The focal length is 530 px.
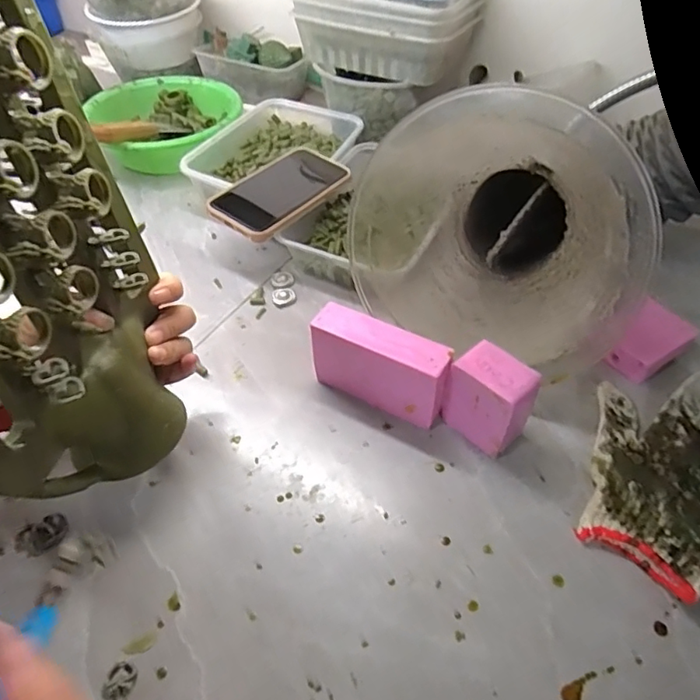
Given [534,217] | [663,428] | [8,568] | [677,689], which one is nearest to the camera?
[677,689]

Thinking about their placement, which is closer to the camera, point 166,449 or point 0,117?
point 0,117

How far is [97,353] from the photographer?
1.055ft

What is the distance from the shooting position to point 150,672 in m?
0.309

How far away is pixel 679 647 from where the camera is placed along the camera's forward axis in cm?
31.4

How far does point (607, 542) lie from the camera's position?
1.158 feet

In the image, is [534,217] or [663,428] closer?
[663,428]

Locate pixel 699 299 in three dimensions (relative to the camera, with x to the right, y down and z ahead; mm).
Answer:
(350, -51, 529)

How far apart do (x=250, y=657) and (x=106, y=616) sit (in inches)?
3.73

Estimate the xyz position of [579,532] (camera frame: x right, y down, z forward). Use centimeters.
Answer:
(15.5, 12.4, 35.9)

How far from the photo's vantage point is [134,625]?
0.325 m

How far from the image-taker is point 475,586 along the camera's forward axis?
0.339 m

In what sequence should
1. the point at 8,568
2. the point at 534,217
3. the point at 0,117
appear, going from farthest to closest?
the point at 534,217 > the point at 8,568 > the point at 0,117

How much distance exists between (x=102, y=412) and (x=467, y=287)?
12.64 inches

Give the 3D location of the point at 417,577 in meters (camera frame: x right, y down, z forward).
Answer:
(0.044, 0.147, 0.342)

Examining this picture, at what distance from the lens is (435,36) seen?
58.1 centimetres

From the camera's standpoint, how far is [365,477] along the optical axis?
1.289 ft

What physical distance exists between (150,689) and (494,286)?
39.6 cm

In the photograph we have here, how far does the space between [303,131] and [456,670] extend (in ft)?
2.006

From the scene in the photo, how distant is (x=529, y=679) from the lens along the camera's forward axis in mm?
305

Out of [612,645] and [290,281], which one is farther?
[290,281]

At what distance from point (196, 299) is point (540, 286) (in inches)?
12.87

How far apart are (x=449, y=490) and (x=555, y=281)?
197 mm
